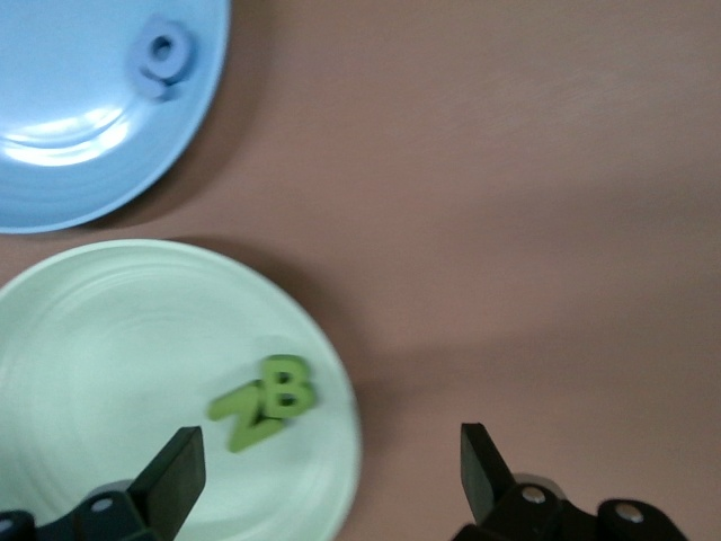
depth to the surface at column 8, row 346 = 21 cm
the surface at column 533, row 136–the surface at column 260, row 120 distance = 13 cm
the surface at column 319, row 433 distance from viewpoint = 22 cm
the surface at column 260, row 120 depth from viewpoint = 21 cm
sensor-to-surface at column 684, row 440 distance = 24 cm
